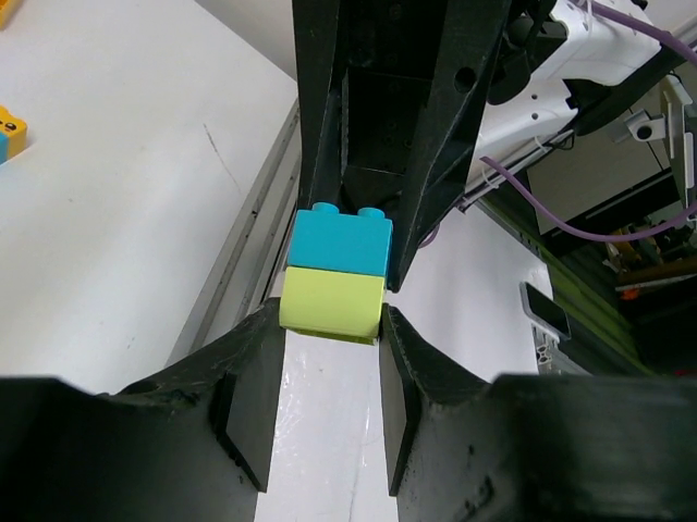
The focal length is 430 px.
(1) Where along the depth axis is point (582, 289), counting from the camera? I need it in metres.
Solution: Depth: 3.415 metres.
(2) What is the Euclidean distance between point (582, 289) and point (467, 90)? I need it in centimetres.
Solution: About 375.1 centimetres, straight-line.
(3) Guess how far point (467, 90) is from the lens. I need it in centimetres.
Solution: 15.3 centimetres from the camera.
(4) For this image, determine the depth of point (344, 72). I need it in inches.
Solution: It's roughly 7.0 inches from the lens.
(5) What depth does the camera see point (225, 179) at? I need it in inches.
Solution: Close to 19.6 inches.
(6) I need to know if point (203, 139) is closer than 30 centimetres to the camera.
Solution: nope
